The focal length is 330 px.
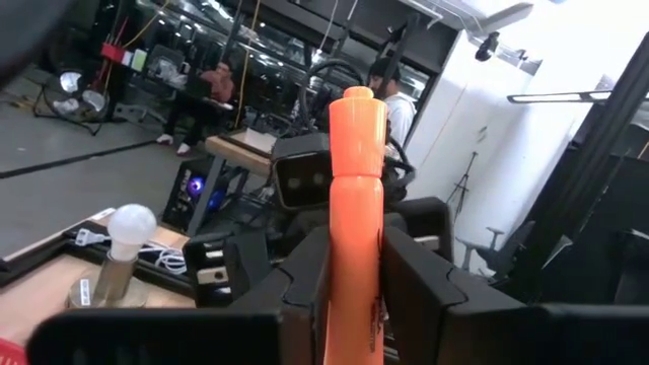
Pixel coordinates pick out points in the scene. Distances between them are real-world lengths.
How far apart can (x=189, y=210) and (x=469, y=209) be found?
3312mm

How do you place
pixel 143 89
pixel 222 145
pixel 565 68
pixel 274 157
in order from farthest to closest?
1. pixel 143 89
2. pixel 565 68
3. pixel 222 145
4. pixel 274 157

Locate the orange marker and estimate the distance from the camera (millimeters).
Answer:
(353,233), 93 millimeters

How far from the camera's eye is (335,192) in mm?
97

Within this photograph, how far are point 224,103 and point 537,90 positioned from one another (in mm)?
3694

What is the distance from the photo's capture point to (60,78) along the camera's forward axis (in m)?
3.49

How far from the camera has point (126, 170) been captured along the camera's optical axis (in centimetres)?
310.2

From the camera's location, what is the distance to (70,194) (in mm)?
2344

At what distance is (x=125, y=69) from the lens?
3.83m

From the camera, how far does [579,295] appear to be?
2019 millimetres

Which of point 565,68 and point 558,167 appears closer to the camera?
point 558,167

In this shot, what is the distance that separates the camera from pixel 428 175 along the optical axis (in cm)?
441.1

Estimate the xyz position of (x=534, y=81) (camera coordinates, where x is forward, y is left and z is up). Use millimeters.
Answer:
(3849, -2465, 1234)

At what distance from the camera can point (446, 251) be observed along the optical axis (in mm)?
228

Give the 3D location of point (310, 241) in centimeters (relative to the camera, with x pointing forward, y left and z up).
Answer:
(9.1, 0.4, -1.6)

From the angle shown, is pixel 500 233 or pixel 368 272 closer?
pixel 368 272

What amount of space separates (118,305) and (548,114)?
425.3cm

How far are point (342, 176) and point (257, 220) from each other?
2647mm
